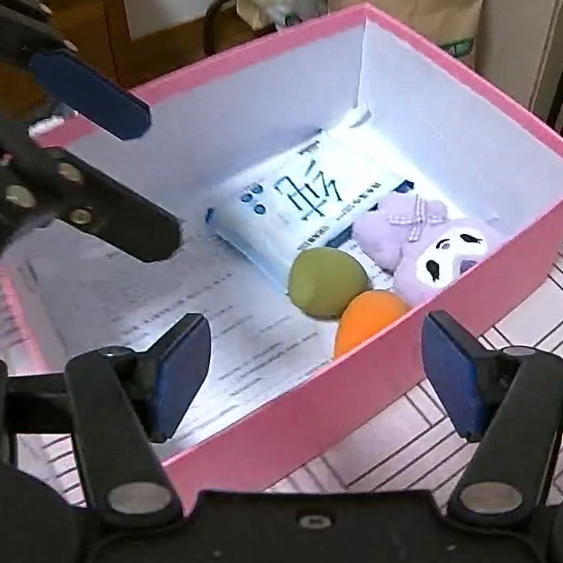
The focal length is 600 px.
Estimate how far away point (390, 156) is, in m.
0.449
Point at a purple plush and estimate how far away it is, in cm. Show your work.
Location: (400, 220)
Endpoints: (367, 252), (424, 199)
Span in the image = √((424 − 367)² + (252 − 199)²) = 78 px
Physical span ≈ 5.0 cm
Depth = focal length × physical span ÷ span in the image = 600 × 5.0 ÷ 78 = 38.5 cm
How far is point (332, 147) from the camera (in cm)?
43.4
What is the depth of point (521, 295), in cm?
35.0
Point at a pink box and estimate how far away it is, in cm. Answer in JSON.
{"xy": [258, 98], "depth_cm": 39.9}
